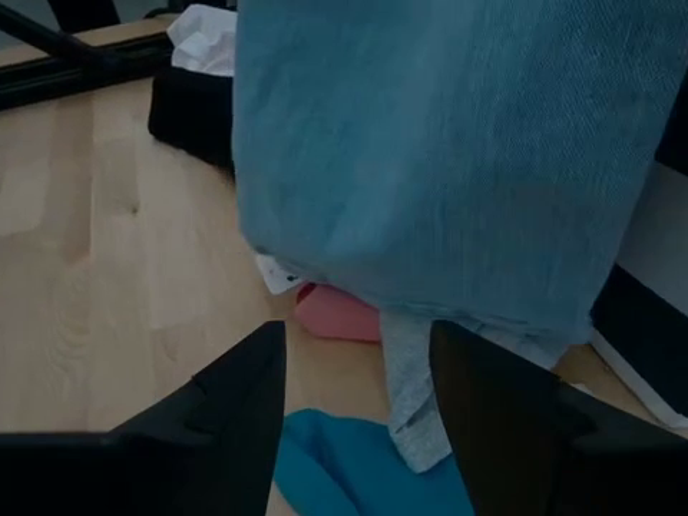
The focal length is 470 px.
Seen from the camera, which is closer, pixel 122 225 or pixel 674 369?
pixel 674 369

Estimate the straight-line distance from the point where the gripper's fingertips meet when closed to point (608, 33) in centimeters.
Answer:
12.0

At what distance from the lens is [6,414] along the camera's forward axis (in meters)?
0.276

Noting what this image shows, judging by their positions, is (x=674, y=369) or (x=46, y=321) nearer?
(x=674, y=369)

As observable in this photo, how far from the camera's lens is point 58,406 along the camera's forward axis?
28.0 cm

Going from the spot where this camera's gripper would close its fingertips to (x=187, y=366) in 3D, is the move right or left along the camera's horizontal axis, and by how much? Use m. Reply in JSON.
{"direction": "left", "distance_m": 0.107}

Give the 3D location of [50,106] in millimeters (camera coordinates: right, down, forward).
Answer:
(-348, -180, 524)

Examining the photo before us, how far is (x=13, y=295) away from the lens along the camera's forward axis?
1.110 feet

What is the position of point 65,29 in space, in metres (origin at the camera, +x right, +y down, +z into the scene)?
(-0.502, -0.412, 0.795)

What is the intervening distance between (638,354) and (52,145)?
1.775 feet

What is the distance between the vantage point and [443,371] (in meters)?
0.097

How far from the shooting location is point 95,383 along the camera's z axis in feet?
0.952

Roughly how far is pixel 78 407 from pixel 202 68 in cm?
37.6

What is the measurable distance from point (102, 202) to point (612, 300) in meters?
0.399

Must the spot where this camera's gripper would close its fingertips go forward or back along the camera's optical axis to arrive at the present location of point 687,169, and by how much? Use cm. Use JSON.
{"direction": "forward", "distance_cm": 6.6}

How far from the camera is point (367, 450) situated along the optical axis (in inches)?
9.82

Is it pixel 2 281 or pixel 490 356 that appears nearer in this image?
pixel 490 356

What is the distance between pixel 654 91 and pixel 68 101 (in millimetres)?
590

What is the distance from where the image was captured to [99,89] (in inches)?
21.52

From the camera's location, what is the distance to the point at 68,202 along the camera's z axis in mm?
408

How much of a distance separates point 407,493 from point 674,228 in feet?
0.562

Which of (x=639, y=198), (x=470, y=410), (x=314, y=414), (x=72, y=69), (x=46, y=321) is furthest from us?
(x=72, y=69)

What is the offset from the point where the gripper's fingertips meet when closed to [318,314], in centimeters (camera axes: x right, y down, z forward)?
(-2.0, 1.8, 19.4)

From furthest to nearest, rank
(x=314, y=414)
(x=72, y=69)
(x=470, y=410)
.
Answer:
(x=72, y=69), (x=314, y=414), (x=470, y=410)

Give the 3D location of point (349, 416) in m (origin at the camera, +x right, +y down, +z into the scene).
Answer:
(0.003, 0.094, 0.274)

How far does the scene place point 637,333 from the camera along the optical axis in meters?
0.244

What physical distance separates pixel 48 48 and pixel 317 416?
51.6cm
